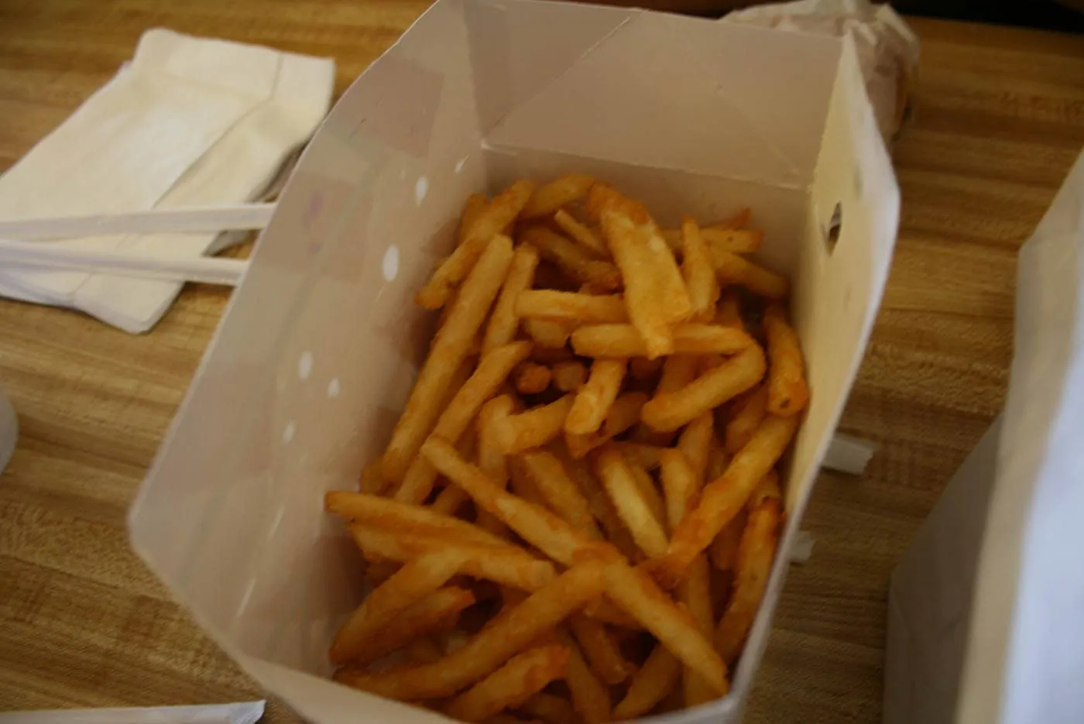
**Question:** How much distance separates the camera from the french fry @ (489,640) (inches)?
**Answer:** Looks like 13 inches.

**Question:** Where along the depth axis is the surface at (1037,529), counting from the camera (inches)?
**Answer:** The surface at (1037,529) sits about 11 inches away.

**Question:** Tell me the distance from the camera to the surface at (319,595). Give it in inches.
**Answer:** It's about 15 inches away.

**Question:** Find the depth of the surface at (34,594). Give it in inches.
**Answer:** About 17 inches.

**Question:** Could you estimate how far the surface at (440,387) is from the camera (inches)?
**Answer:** That's 16 inches.

